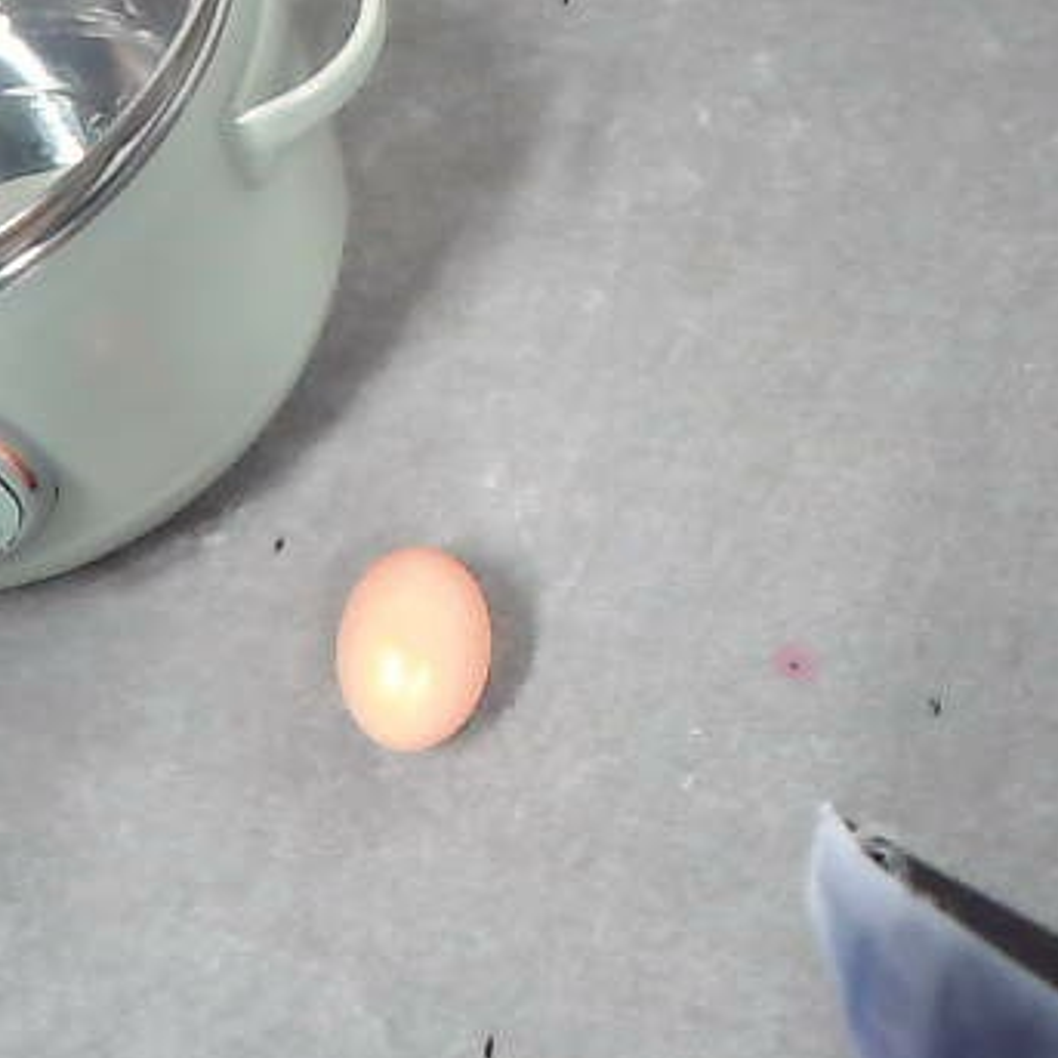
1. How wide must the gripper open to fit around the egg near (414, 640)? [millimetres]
41
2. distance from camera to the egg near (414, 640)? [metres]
0.371
